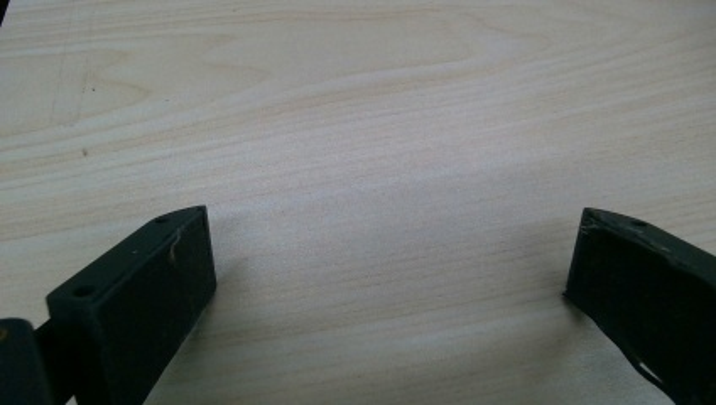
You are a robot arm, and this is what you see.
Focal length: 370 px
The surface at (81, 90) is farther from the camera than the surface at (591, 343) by 3.2 centimeters.
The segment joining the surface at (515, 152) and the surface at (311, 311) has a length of 8.0 centimeters.
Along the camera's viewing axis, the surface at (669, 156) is 11.8 centimeters out.
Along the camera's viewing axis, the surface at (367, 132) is 12.0 centimeters out.
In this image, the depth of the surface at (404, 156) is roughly 11.7 centimeters.
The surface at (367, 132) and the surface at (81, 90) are 10.2 centimeters apart.
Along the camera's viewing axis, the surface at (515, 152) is 11.7 centimeters out.
